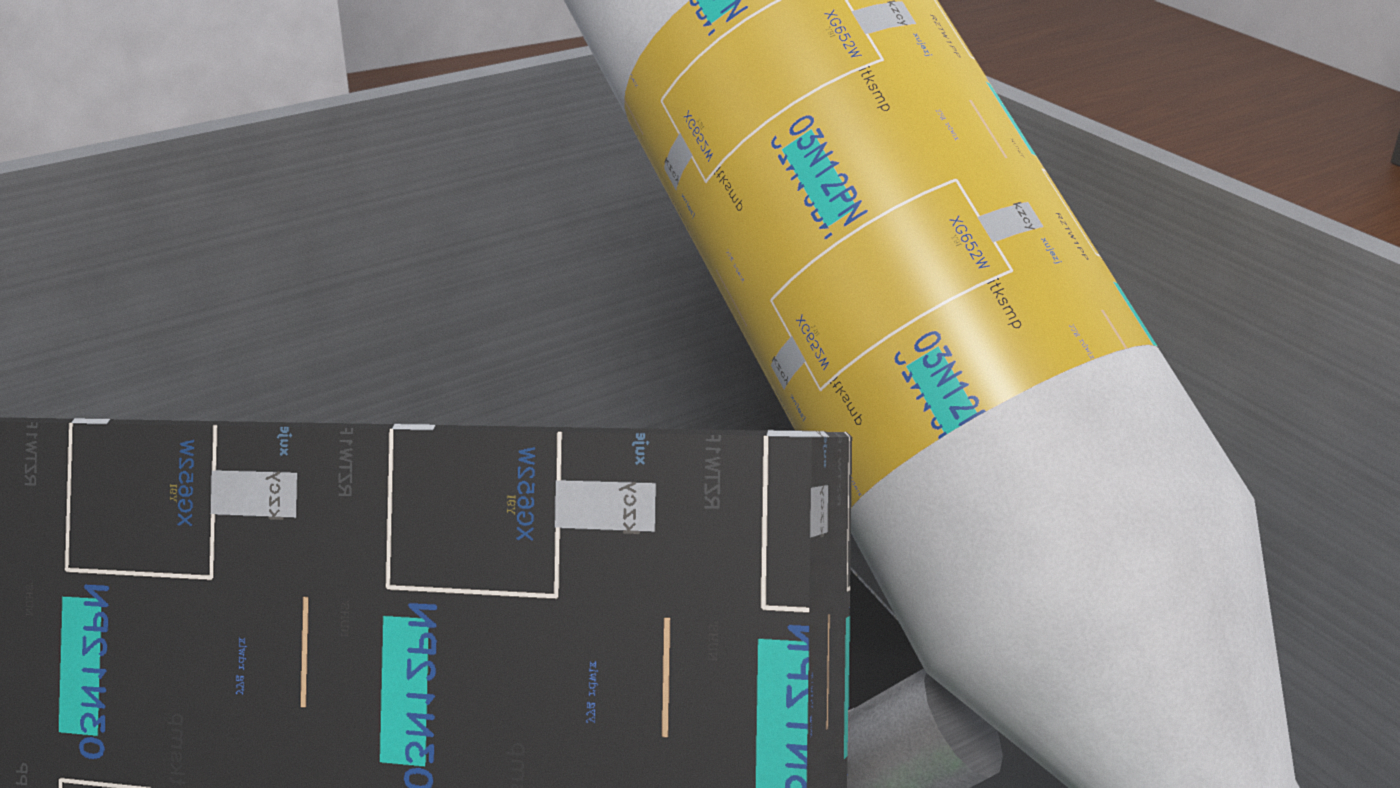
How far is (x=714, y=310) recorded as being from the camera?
0.52 metres

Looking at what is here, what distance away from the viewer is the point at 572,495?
22.9 cm

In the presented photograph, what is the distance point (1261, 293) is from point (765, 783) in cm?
21.2

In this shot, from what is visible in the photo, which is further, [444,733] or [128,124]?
[128,124]

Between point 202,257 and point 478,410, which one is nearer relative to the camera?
point 202,257

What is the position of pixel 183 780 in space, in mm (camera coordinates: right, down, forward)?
(-89, 67, 248)

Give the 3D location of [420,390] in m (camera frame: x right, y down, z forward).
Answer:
(-0.091, -0.001, 0.465)

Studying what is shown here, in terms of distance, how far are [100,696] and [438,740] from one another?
2.60 inches

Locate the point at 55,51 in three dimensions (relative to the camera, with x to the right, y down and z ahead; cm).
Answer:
(-72.2, -38.4, 160.4)

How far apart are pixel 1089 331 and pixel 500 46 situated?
8.940 feet

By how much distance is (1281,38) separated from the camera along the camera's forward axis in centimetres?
293.0

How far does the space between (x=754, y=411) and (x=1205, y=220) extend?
22.5 cm

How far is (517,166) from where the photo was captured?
44.7 centimetres

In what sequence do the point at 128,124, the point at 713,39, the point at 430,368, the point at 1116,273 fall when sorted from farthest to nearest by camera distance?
the point at 128,124 > the point at 430,368 > the point at 1116,273 > the point at 713,39

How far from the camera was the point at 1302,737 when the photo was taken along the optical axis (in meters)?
0.39

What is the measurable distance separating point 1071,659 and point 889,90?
0.12 m

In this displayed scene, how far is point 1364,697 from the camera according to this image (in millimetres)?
371

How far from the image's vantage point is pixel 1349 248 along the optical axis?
336mm

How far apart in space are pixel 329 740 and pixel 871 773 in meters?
0.12

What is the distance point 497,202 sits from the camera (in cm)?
44.9

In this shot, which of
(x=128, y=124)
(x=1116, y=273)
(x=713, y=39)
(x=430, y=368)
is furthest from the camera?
(x=128, y=124)

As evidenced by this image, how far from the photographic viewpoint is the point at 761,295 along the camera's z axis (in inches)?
11.95

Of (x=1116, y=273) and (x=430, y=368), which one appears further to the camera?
(x=430, y=368)
